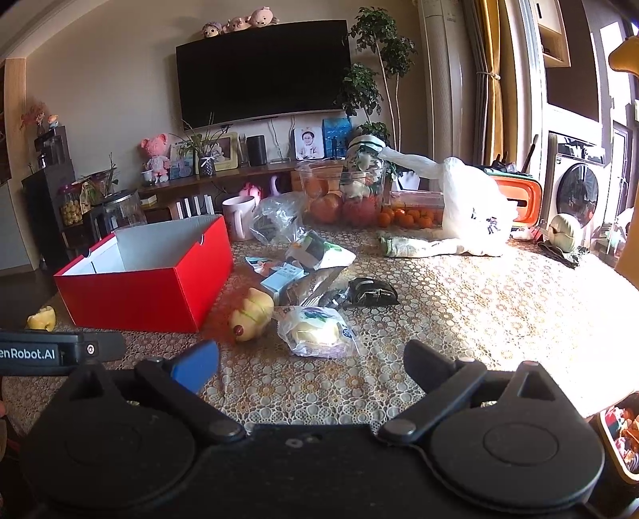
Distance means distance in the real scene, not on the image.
For the log: distance between the spot at column 96, row 95 and the spot at column 316, row 362? Answer: about 9.0 ft
How far does the spot at column 96, row 95 lie from the point of view of this shot? Answer: about 5.4 ft
Tell me the distance between the camera and the spot at column 316, row 362. Answer: about 1.1 ft
So which is further, the spot at column 309, row 81 or the spot at column 396, row 438? Answer: the spot at column 309, row 81
How far is the spot at column 309, row 81 from the spot at column 85, row 298? Answer: about 6.2 ft
whether the spot at column 85, row 298 is farther from the viewer than the spot at column 435, row 39
Return a boolean. Answer: false
Say the depth of the spot at column 298, row 33. Answer: about 5.0 ft
Measure the spot at column 396, row 438 to the spot at column 298, row 33, straight line. Answer: about 7.2 ft
